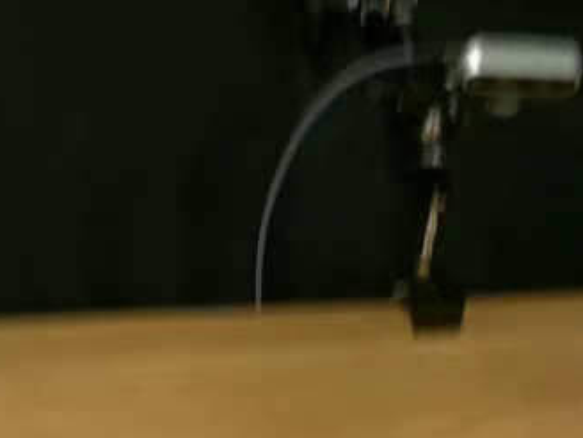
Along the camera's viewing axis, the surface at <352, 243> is 726 mm out.
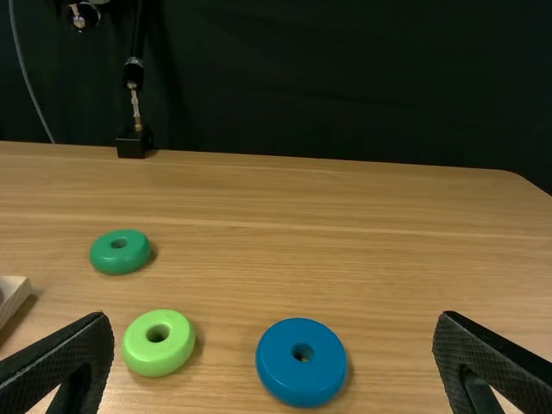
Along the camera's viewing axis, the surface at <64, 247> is 363 mm out.
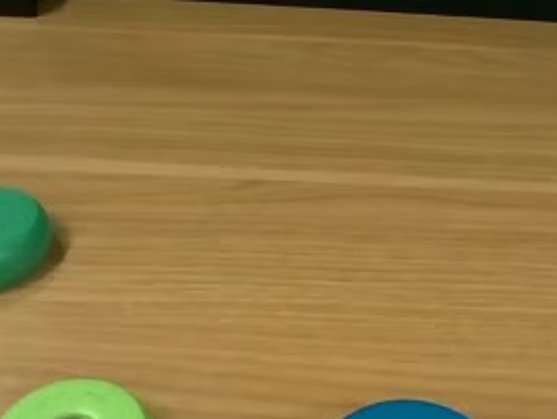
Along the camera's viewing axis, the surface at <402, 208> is 400 mm out.
